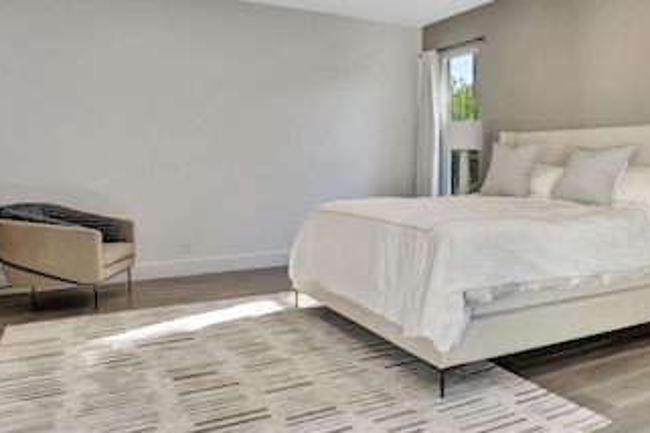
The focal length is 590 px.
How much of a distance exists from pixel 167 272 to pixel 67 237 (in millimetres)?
1332

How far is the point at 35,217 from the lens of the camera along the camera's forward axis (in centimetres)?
475

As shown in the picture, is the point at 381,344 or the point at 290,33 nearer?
the point at 381,344

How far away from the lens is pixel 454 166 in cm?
643

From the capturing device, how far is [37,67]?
5312 mm

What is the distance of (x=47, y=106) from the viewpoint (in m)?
5.37

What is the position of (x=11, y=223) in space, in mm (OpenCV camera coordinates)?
(-2092, 23, 4539)

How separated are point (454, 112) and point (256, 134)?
2.15 meters

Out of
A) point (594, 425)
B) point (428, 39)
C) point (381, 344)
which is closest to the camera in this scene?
point (594, 425)

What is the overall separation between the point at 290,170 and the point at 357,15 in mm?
1821

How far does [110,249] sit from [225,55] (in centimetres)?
216

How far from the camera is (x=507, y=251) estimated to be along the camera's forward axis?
2.73 metres

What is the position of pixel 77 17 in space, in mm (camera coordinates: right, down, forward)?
(-2041, -1717, 5373)

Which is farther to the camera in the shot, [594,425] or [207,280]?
[207,280]

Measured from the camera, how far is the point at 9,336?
406cm

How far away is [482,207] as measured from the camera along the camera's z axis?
144 inches

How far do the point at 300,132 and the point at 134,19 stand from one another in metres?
1.82

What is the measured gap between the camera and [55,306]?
4.86 meters

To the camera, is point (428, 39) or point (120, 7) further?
point (428, 39)

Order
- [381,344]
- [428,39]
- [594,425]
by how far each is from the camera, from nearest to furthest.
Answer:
[594,425], [381,344], [428,39]

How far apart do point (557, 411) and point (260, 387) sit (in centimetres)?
139

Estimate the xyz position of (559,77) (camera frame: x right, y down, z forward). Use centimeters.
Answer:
(202, -119, 473)

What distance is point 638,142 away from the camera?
380cm
